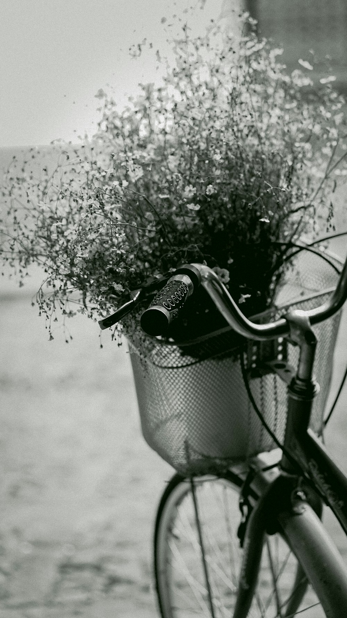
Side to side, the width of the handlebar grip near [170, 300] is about 3.1 centimeters.
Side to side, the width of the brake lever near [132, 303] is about 1.8 centimeters.
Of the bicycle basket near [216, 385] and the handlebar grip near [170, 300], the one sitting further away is the bicycle basket.
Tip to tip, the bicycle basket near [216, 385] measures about 35.5 centimeters.
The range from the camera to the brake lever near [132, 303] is 99.4 centimeters.
